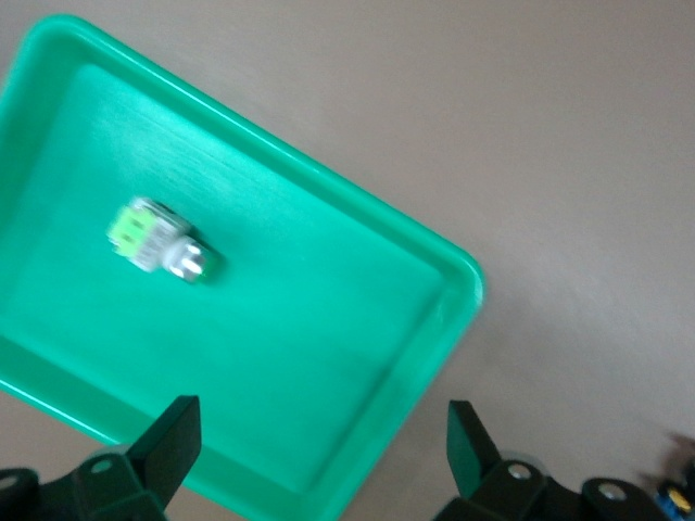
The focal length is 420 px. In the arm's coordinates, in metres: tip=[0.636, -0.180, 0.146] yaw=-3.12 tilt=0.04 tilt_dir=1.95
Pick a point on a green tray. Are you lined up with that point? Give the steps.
Green tray: at (339, 304)
Where the gripper would land: (334, 324)
Error right in the image ≈ 0.004 m
Error up in the image ≈ 0.015 m
Image right, in the arm's axes = (cos(yaw), sin(yaw)) = (cos(-3.12), sin(-3.12)) = (-1.000, -0.022)
Image up, in the arm's axes = (-sin(yaw), cos(yaw)) = (0.022, -1.000)
Move = error right * image right + error up * image up = 0.004 * (-1.000, -0.022) + 0.015 * (0.022, -1.000) = (-0.004, -0.015) m
Target = tip + move = (0.636, -0.180) + (-0.004, -0.015) = (0.632, -0.195) m
Length of the move = sqrt((-0.004)^2 + (-0.015)^2) = 0.016 m
Lined up (within 0.02 m)? 0.016 < 0.02, so yes
